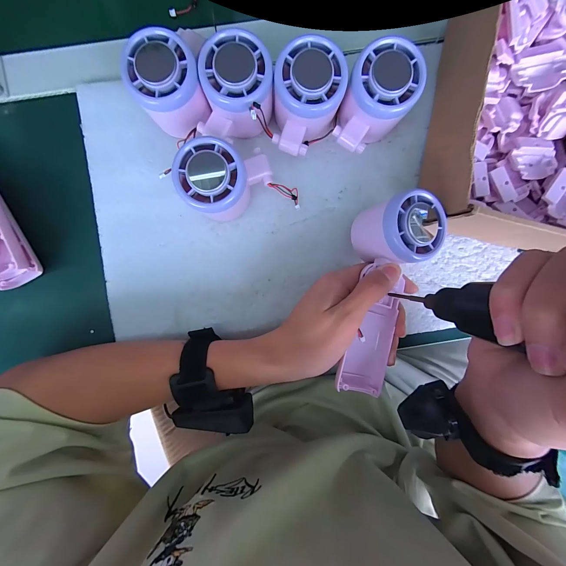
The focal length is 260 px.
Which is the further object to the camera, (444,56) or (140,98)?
(444,56)

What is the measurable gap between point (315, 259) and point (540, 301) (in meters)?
0.171

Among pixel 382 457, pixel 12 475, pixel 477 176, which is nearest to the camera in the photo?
pixel 12 475

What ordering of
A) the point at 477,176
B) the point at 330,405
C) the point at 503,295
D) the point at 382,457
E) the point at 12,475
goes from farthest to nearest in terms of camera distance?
the point at 330,405 → the point at 382,457 → the point at 477,176 → the point at 12,475 → the point at 503,295

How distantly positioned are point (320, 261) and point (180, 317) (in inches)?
5.80

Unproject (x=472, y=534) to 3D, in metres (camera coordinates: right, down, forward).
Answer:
(0.151, 0.200, 0.209)

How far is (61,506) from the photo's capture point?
0.562 ft

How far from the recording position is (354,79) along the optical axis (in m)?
0.200

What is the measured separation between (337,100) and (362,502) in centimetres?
33.7

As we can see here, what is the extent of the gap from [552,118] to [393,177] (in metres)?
0.123

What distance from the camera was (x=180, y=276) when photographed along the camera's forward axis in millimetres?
256

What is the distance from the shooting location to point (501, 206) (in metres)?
0.235

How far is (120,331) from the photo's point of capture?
25.7 cm

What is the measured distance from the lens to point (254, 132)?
0.795 feet

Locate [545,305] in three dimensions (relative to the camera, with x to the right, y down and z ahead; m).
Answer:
(0.099, 0.008, 0.099)

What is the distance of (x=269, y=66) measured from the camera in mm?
196

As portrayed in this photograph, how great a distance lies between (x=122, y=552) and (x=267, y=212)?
0.273 metres

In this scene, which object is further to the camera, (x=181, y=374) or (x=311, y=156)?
(x=311, y=156)

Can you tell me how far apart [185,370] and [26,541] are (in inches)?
4.71

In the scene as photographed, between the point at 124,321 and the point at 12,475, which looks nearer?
the point at 12,475

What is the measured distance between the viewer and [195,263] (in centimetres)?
25.5

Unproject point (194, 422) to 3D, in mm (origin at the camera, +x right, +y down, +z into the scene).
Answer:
(-83, 131, 247)

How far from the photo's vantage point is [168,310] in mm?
258
